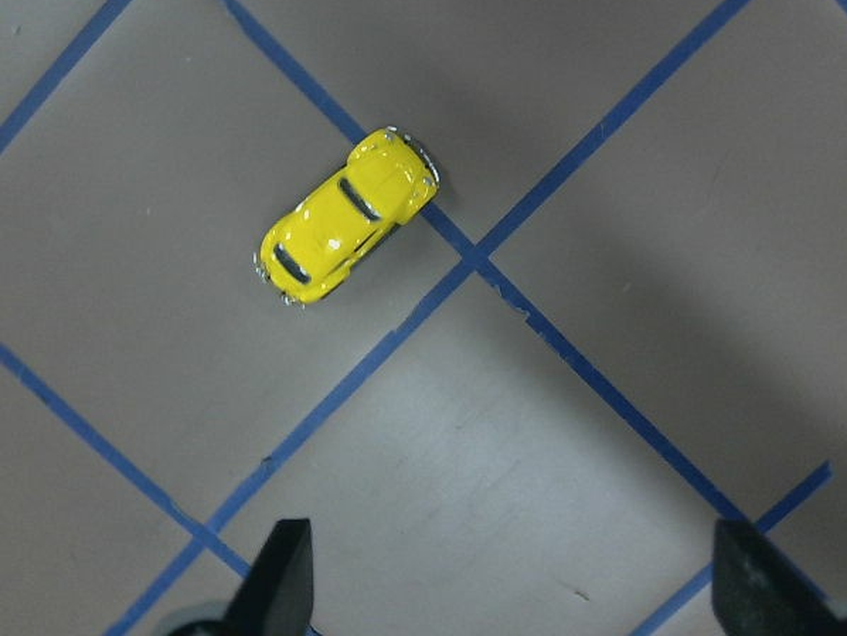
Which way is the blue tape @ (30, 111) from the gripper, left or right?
left
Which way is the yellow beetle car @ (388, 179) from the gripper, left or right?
left
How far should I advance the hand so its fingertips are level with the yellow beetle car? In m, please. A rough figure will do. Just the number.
0.18
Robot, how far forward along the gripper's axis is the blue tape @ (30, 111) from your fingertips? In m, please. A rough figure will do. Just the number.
0.20
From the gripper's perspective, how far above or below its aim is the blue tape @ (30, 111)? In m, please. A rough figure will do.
0.14 up
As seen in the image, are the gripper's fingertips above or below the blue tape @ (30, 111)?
below
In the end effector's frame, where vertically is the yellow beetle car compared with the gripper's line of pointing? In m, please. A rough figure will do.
0.10 up
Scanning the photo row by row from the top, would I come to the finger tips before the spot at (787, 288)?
no
